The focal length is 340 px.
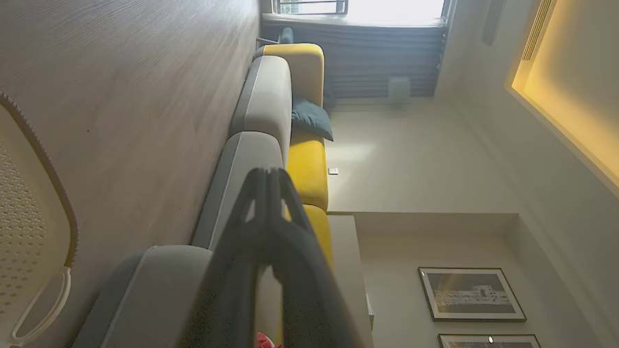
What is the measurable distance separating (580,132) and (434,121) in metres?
1.23

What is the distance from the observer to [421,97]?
4.10 m

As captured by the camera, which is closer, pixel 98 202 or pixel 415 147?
pixel 98 202

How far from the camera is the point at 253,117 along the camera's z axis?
201.9cm

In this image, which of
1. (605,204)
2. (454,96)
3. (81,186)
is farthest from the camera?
(454,96)

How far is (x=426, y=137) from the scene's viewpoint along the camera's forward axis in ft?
11.48

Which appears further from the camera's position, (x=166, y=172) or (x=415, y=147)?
(x=415, y=147)

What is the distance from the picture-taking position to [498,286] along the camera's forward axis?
2.66m

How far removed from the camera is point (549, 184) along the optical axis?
2.91 metres

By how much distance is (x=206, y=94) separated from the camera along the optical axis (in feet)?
5.18

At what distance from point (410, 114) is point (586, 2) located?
1.74 metres

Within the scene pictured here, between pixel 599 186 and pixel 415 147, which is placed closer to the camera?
pixel 599 186

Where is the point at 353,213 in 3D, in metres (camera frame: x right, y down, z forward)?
(0.326, 0.294, 2.685)

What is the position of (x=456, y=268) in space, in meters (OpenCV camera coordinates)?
(1.088, 0.704, 2.717)

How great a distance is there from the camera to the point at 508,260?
2.81 m

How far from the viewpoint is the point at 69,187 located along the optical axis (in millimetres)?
660

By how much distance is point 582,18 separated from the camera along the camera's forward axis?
278.6 cm

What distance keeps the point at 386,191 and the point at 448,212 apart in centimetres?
47.6

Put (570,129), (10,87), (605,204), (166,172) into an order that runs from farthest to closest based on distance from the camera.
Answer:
(570,129)
(605,204)
(166,172)
(10,87)

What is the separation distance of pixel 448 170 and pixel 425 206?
0.56 meters

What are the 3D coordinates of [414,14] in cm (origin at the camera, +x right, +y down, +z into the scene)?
(117.2, -179.1, 372.4)

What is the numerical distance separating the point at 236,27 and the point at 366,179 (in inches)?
63.89

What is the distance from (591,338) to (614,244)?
2.059ft
